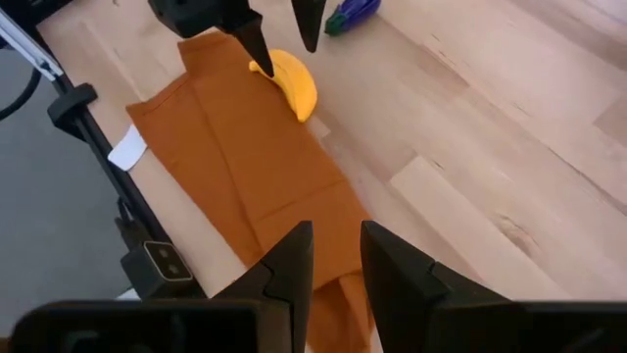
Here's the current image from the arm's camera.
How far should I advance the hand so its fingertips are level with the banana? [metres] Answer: Measured along the approach axis, the fingertips are short of the banana by 0.249 m.
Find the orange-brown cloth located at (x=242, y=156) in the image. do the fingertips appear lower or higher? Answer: In the image, the fingertips appear lower than the orange-brown cloth located at (x=242, y=156).
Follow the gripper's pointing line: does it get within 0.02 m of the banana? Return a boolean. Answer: false
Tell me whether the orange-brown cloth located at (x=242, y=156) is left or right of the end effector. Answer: In the photo, the orange-brown cloth located at (x=242, y=156) is found to the left of the gripper.
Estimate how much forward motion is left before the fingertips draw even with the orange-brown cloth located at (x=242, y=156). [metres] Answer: Ignoring sideways offset, the orange-brown cloth located at (x=242, y=156) is ahead of the fingertips along the tool axis by 0.223 m.
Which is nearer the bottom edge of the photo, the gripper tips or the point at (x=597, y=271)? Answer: The point at (x=597, y=271) is closer to the bottom edge than the gripper tips.
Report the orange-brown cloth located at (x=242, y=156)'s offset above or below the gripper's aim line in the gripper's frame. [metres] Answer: In the gripper frame, the vertical correction needed to align with the orange-brown cloth located at (x=242, y=156) is 0.039 m down.
